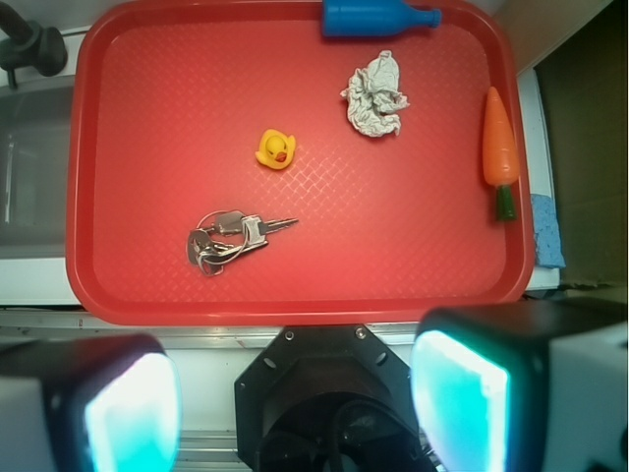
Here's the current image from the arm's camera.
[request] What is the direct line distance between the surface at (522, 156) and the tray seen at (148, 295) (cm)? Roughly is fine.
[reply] 36 centimeters
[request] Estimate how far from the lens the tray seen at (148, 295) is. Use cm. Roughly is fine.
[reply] 29 centimeters
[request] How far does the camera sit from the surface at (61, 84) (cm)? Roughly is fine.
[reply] 30 centimeters
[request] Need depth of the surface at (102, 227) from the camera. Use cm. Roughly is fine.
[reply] 29 centimeters
